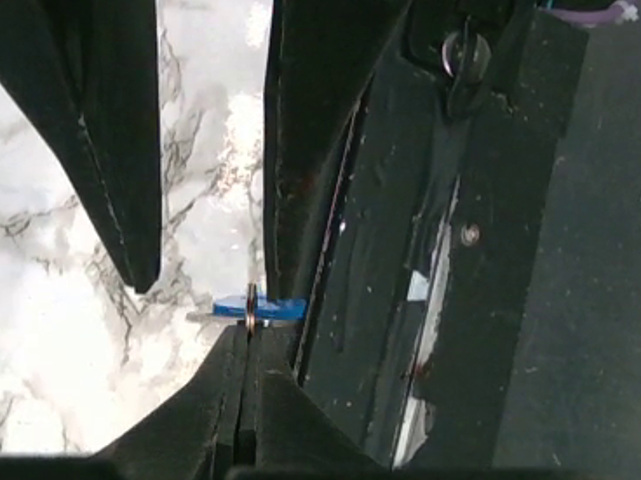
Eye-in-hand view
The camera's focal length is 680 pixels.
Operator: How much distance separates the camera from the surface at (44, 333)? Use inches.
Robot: 11.9 inches.
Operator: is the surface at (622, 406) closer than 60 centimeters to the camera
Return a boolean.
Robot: True
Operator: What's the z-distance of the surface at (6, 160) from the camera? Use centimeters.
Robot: 29.8 centimeters.
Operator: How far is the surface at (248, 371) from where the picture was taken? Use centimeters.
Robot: 11.4 centimeters.
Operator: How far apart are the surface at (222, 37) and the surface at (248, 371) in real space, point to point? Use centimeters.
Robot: 25.5 centimeters.
